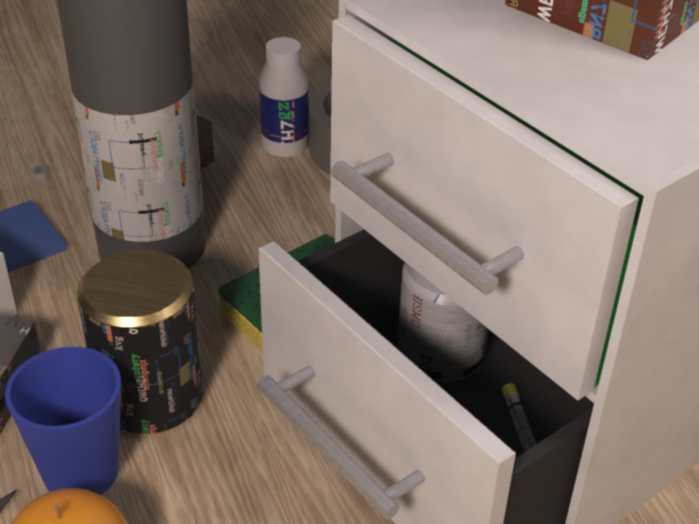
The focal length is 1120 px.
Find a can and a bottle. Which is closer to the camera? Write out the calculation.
Can: pixel (145, 335), depth ≈ 70.5 cm
Bottle: pixel (284, 99), depth ≈ 98.2 cm
Compare the depths: 70.5 < 98.2
Closer to the camera: can
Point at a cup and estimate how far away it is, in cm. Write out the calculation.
Position in the image: (65, 401)
Edge pixels: (13, 419), (119, 421)
Size in the image = √((119 − 13)² + (421 − 419)²) = 106 px
Actual size ≈ 6.4 cm
Distance from the camera = focal length × actual size / size in the image = 1120 × 6.4 / 106 = 67.6 cm
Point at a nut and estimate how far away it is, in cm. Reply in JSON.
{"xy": [39, 173], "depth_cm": 98.3}
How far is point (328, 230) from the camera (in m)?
0.943
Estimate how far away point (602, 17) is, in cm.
60.3
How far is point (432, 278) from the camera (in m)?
0.666
